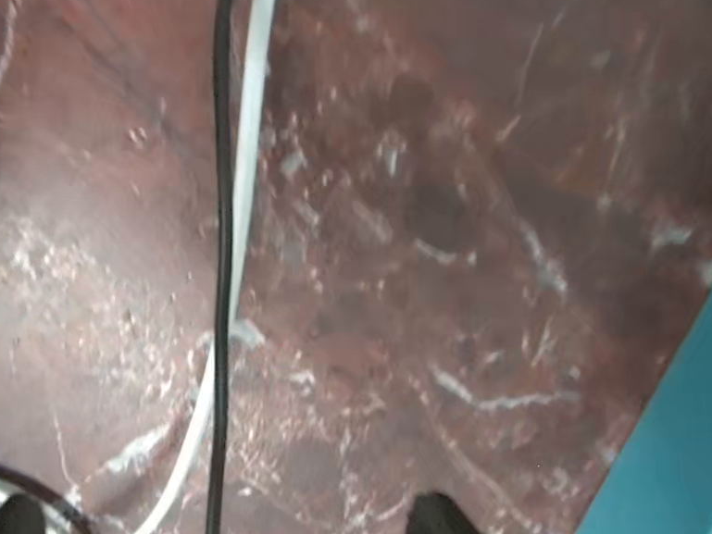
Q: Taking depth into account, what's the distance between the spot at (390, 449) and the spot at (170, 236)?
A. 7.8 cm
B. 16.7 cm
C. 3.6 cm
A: A
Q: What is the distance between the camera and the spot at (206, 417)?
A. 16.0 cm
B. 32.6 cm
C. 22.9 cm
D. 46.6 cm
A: A
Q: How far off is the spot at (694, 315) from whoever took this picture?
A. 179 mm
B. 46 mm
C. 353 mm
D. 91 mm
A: A
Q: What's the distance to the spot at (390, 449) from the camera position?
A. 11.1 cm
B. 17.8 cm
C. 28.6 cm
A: B
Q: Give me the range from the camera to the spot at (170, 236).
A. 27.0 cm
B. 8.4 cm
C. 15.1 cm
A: C
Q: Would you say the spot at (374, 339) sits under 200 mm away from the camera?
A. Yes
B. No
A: A
